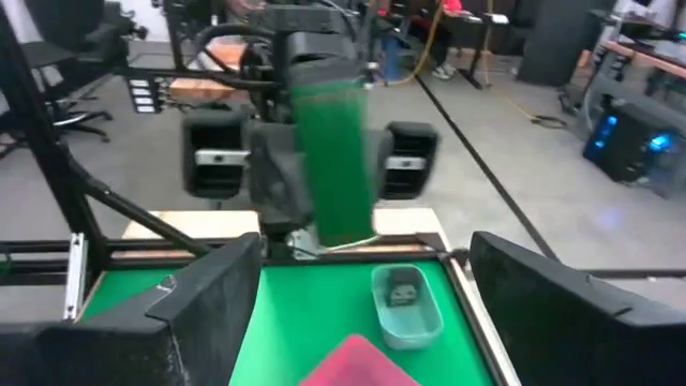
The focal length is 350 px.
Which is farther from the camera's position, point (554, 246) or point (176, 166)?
point (176, 166)

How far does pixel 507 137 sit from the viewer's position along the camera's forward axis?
11.073 feet

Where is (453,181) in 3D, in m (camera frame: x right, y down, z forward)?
(0.858, -0.073, 2.649)

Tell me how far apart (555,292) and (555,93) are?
5485 millimetres

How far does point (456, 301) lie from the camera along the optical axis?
2.339 ft

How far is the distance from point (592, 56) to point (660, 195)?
100.97 inches

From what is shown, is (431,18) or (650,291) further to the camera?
(431,18)

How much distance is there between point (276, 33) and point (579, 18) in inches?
202.45

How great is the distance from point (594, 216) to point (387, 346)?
2.474 m

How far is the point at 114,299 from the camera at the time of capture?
2.174 feet

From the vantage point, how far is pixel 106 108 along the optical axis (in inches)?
124.47

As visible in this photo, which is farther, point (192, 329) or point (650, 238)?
point (650, 238)

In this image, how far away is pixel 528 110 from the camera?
13.184 ft

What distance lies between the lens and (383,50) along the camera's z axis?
170.43 inches

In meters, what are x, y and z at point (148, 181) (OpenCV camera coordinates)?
(-1.279, -0.064, 2.302)

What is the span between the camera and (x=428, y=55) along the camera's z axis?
4.750 metres

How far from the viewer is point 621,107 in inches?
114.32
